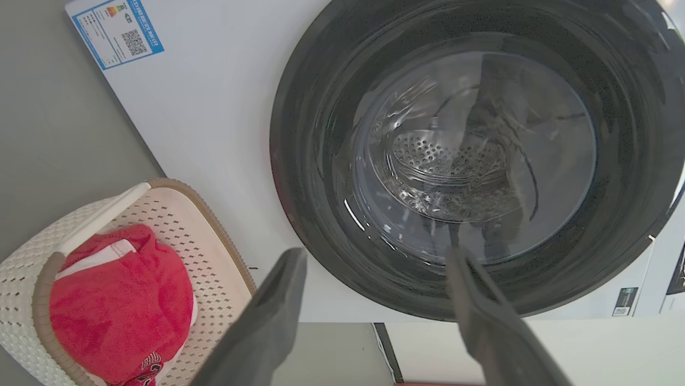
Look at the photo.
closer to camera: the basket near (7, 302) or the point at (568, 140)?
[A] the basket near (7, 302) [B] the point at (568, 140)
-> A
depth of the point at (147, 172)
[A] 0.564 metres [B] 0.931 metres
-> A
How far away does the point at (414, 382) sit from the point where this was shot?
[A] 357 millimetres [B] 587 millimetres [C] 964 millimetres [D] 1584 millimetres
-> D
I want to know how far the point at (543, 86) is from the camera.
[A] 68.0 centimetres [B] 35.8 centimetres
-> B
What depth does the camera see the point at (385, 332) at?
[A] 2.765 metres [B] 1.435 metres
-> B
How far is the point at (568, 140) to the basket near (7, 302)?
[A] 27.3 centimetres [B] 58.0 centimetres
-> B
